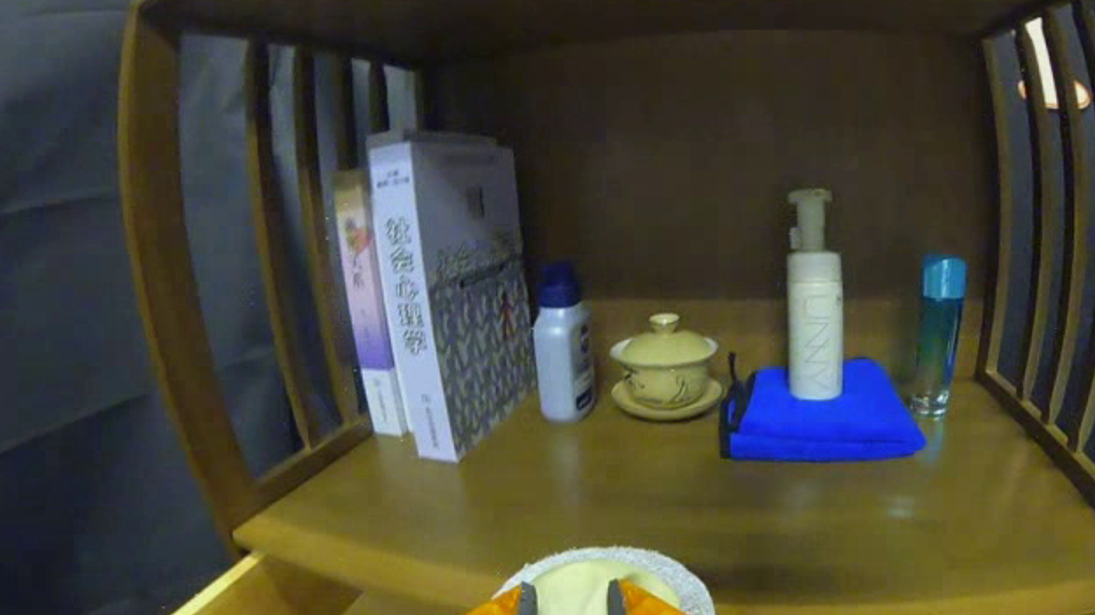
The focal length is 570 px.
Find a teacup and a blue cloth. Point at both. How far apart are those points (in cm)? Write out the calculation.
Teacup: pixel (666, 368), depth ≈ 41.6 cm
Blue cloth: pixel (822, 419), depth ≈ 37.4 cm
Gap in the image plane ≈ 11.4 cm
Depth gap = 41.6 - 37.4 = 4.2 cm
Distance = √(gap in the image plane² + depth gap²) = √(11.4² + 4.2²) = 12.1 cm
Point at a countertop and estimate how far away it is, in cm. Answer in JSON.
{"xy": [656, 519], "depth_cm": 31.3}
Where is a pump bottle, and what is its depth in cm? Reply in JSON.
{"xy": [813, 298], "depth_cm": 40.9}
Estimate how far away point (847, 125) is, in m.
0.426
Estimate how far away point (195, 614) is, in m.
0.245
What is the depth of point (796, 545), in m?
0.271
